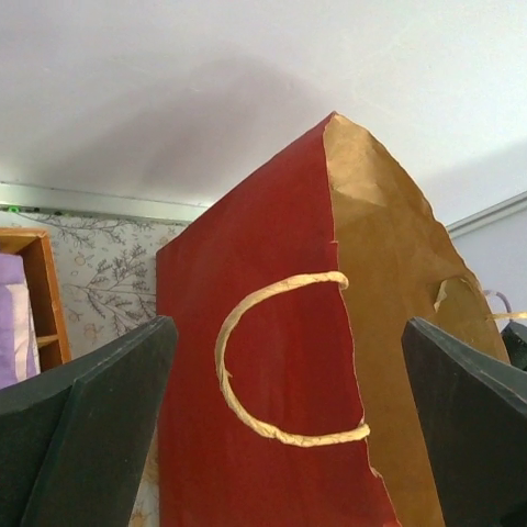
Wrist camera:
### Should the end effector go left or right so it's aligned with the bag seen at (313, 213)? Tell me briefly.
Going by the photo, right.

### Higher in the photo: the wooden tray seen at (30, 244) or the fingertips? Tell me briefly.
The wooden tray seen at (30, 244) is higher in the photo.

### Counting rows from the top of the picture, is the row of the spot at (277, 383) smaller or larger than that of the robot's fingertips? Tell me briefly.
The row number is larger for the spot at (277, 383).

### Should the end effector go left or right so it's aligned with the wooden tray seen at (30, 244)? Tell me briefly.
Going by the photo, left.

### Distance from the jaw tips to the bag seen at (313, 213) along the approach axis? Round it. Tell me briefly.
About 9 cm, forward only.

